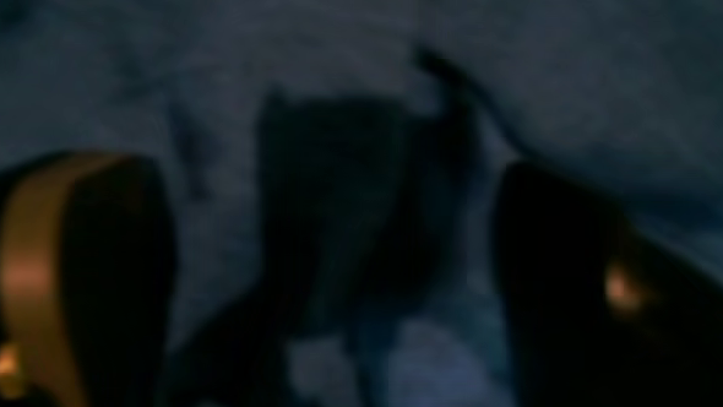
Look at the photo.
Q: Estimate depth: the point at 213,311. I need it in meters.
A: 0.111 meters.
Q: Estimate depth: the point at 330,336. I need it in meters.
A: 0.108 meters.
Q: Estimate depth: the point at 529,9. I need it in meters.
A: 0.114 meters.
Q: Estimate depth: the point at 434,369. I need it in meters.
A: 0.111 meters.
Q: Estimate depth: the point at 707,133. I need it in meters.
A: 0.124 meters.
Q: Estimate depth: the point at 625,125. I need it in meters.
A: 0.115 meters.
